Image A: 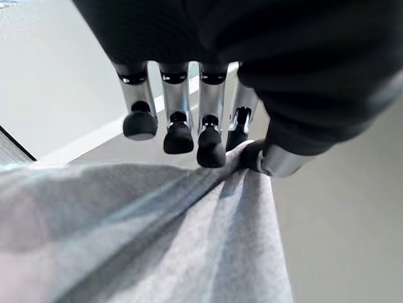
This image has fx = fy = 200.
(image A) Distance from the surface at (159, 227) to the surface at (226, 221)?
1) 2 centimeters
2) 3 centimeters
2)
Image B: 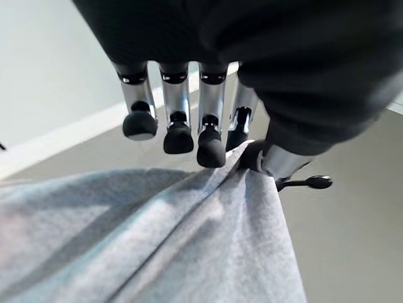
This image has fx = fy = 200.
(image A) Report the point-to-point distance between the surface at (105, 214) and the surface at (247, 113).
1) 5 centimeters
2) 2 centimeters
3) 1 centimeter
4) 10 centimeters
4)
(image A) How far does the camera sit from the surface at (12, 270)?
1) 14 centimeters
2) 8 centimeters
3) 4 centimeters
2)
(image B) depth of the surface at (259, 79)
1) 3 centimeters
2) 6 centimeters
2)
